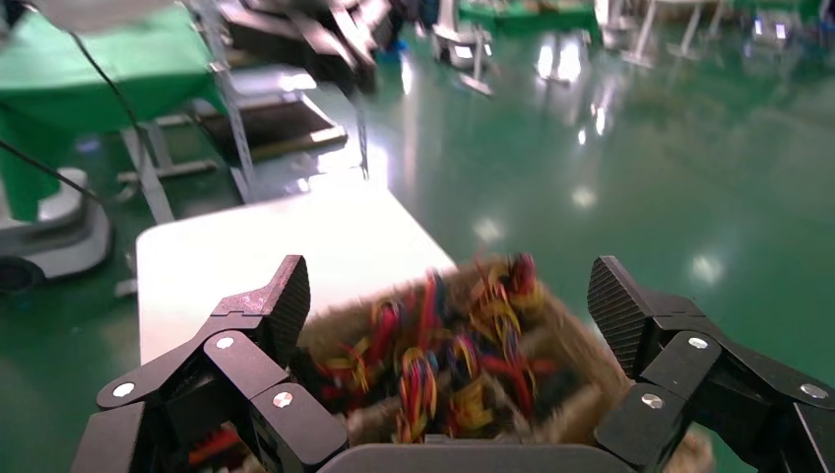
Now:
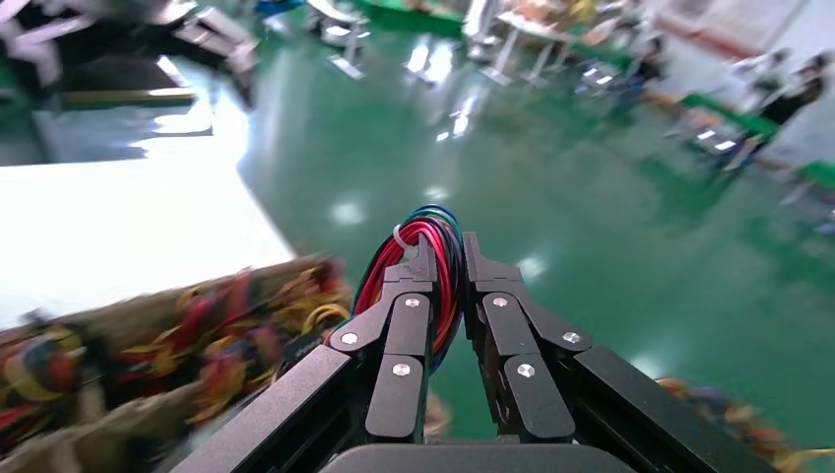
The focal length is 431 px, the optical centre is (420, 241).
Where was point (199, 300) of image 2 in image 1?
[391, 310]
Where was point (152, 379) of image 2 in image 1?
[353, 395]
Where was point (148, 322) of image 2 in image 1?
[342, 336]
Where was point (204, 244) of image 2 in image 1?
[373, 263]
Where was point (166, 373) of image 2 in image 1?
[365, 388]
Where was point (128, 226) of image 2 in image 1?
[307, 252]
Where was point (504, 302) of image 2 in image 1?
on the gripper
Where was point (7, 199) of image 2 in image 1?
[217, 239]
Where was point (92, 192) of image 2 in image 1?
[276, 226]
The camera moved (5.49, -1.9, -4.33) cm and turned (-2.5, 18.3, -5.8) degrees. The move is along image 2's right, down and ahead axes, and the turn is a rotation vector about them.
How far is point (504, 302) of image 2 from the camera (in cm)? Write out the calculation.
Match in image 1: it moves with the camera, so can't triangulate
Estimated depth ≈ 11.1 cm
